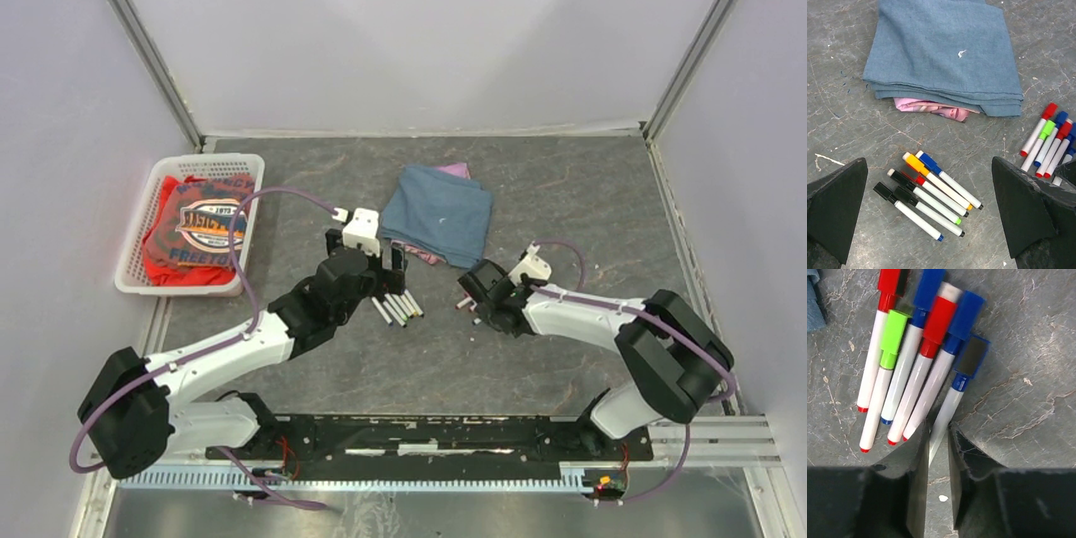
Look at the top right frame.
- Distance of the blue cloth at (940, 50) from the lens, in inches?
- 12.3 inches
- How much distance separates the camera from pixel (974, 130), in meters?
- 0.332 meters
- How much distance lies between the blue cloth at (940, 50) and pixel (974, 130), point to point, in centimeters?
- 12.6 centimeters
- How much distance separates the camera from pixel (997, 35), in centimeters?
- 35.3 centimeters
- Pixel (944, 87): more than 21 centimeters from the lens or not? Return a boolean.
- true
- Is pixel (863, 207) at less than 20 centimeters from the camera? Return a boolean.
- false
